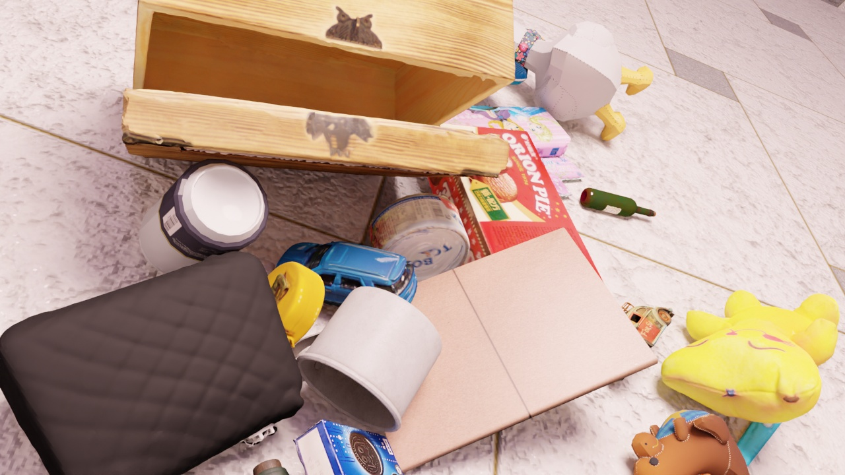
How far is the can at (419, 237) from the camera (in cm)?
54.5
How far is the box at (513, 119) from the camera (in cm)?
76.1
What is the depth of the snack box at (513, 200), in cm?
61.2
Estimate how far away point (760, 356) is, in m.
0.548
